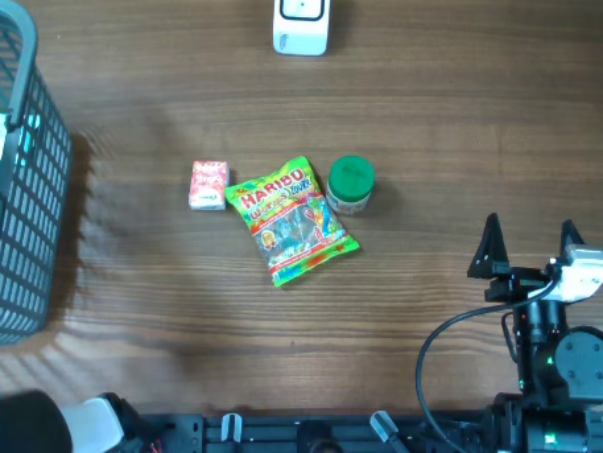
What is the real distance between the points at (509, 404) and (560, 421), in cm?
5.2
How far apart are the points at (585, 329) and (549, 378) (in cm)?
6.3
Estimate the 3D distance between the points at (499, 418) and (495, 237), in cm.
21.0
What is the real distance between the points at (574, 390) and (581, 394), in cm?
0.7
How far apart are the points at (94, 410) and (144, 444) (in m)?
0.120
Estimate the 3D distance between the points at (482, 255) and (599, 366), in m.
0.190
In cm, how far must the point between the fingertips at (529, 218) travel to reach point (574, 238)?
5.6
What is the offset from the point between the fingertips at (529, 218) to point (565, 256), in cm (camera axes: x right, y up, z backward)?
4.5, -4.7, -0.3
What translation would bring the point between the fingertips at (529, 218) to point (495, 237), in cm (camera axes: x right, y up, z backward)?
-5.5, -2.1, 3.8
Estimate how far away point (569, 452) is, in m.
0.621
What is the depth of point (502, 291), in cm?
68.7
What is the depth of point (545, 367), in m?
0.612
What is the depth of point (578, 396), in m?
0.573
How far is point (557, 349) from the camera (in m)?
0.588
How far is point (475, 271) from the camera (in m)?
0.714
